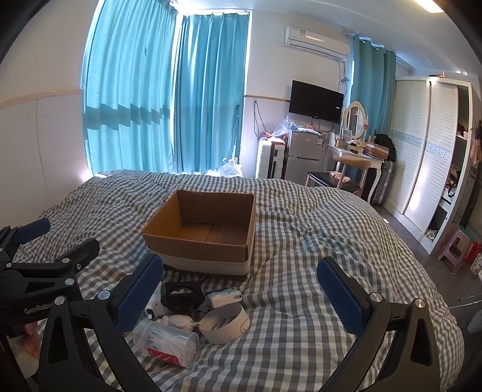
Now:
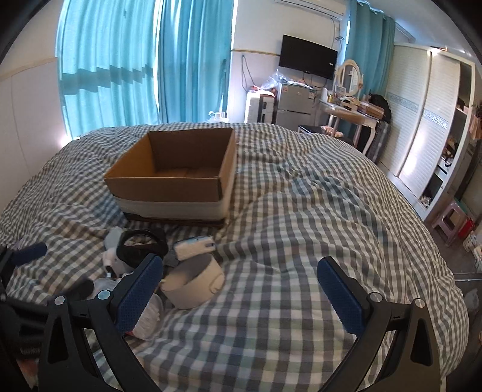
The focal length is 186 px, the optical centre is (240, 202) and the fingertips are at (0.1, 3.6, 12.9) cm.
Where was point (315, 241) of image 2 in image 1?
[319, 294]
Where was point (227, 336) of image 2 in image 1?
[256, 361]
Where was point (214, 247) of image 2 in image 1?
[241, 298]
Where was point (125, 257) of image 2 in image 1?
[167, 303]
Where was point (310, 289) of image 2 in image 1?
[314, 329]
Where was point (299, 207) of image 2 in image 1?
[308, 264]
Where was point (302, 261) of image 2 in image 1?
[309, 309]
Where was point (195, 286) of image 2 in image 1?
[229, 328]
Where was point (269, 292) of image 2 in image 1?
[285, 331]
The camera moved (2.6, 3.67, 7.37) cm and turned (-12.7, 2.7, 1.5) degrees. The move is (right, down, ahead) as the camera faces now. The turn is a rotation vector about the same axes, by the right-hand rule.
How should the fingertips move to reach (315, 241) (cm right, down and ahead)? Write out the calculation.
Same point in image 1: (319, 294)
Lens distortion: too large to triangulate
Depth by eye ≈ 21.7 cm
Right of the camera ≈ 9.3 cm
Down from the camera ≈ 4.9 cm
Offset = (right, down, depth) − fingertips = (9.3, 4.9, 21.7) − (0.1, 3.6, 12.9) = (9.2, 1.3, 8.8) cm
Would the fingertips close on that exact spot? no
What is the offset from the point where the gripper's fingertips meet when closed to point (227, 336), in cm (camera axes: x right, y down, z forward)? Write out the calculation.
Same point in image 1: (256, 361)
Lens distortion: too large to triangulate
Depth by eye ≈ 12.8 cm
Right of the camera ≈ -1.2 cm
Down from the camera ≈ 11.4 cm
Offset = (right, down, depth) − fingertips = (-1.2, 11.4, 12.8) − (0.1, 3.6, 12.9) = (-1.3, 7.8, -0.1) cm
Would the fingertips close on that exact spot? no
